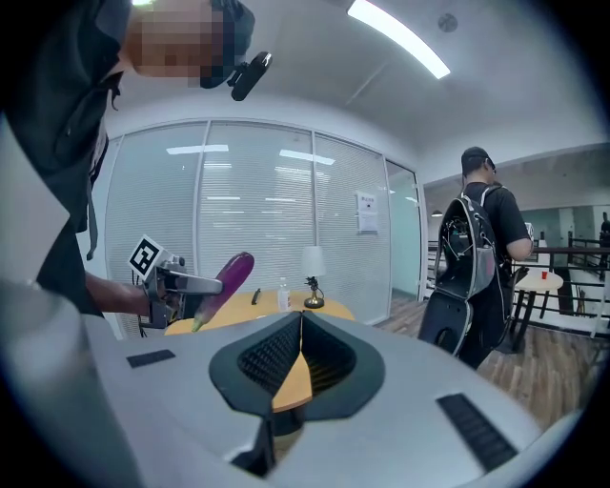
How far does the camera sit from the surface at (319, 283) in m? 1.42 metres
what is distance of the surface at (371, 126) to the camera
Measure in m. 1.74 metres
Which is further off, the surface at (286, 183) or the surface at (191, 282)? The surface at (286, 183)
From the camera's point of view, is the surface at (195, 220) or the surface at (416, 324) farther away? The surface at (416, 324)
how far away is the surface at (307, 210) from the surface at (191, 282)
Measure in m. 1.28 metres
